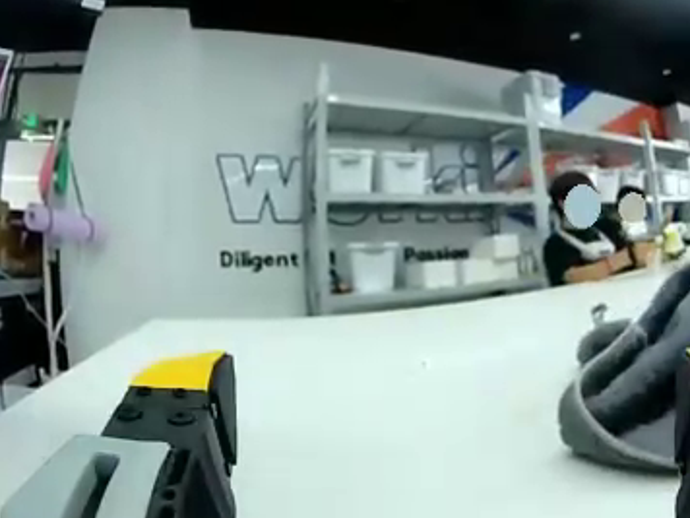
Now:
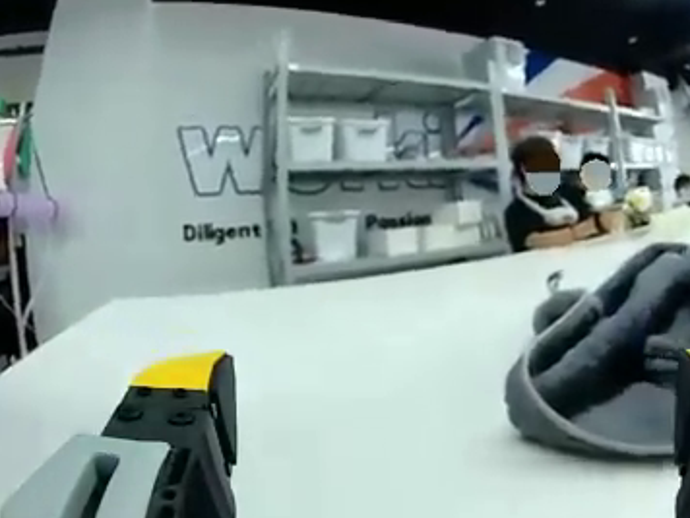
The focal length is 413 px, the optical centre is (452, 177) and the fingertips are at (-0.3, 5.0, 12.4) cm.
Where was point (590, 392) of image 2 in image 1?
[638, 414]
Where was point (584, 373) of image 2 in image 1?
[633, 398]
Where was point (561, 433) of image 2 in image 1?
[610, 450]
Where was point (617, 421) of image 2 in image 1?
[661, 438]
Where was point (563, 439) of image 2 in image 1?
[613, 456]
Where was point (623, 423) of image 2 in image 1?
[666, 440]
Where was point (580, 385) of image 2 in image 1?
[629, 407]
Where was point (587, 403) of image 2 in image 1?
[635, 423]
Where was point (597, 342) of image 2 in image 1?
[645, 369]
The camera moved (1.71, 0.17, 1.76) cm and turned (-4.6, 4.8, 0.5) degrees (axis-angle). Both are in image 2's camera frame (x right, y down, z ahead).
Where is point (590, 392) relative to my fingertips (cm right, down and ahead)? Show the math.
Same point in image 1: (638, 414)
Lens distortion: too large to triangulate
Depth ≈ 23.3 cm
Right of the camera ≈ 9.1 cm
Down from the camera ≈ 14.1 cm
From the fingertips = (right, down, depth) - fingertips = (9.1, 14.1, 23.3) - (-0.3, 5.0, 12.4) = (9.4, 9.1, 10.9) cm
If I closed now, would that point be between the fingertips? no
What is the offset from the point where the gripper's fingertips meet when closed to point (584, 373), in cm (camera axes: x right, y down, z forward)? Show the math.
Same point in image 1: (633, 398)
Lens distortion: too large to triangulate
Depth ≈ 23.9 cm
Right of the camera ≈ 8.7 cm
Down from the camera ≈ 12.9 cm
From the fingertips = (right, down, depth) - fingertips = (8.7, 12.9, 23.9) - (-0.3, 5.0, 12.4) = (9.0, 7.9, 11.5) cm
If I closed now, would that point be between the fingertips? no
